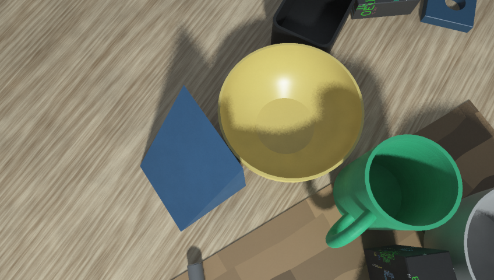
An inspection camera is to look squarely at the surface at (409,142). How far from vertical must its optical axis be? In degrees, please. 90 deg
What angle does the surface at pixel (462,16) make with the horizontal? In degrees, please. 0 deg
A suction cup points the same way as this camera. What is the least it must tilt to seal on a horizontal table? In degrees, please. 15 deg
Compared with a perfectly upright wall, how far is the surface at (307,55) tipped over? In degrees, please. 6 deg
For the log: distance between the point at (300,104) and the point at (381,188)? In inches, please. 4.7 inches
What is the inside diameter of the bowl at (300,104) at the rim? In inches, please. 5.0 inches
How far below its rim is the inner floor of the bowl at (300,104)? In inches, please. 2.0 inches
